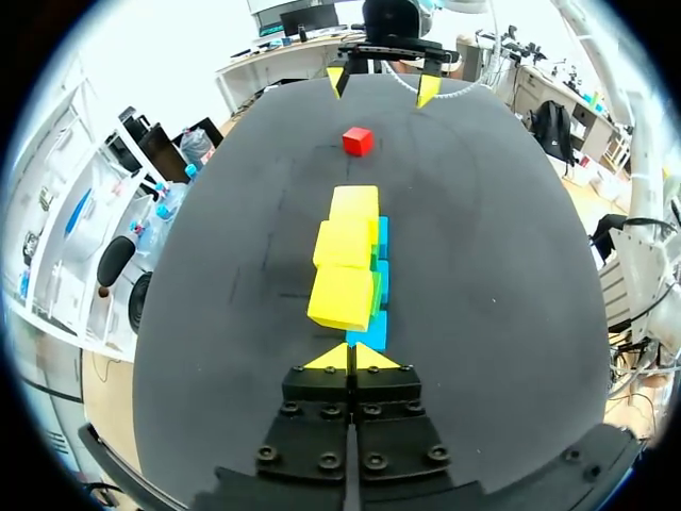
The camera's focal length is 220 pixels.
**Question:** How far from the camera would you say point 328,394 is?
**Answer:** Point 328,394 appears at a camera distance of 0.069 meters.

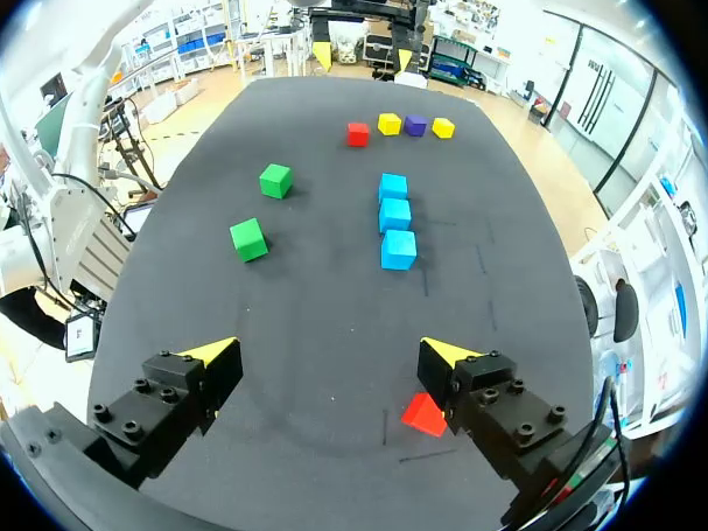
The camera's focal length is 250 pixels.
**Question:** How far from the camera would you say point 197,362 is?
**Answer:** Point 197,362 appears at a camera distance of 0.067 meters.

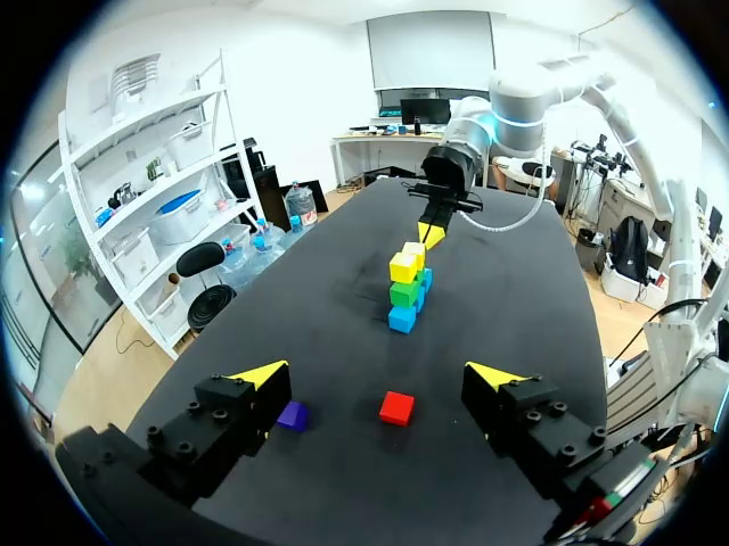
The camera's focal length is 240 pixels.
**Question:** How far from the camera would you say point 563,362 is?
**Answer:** Point 563,362 appears at a camera distance of 0.256 meters.

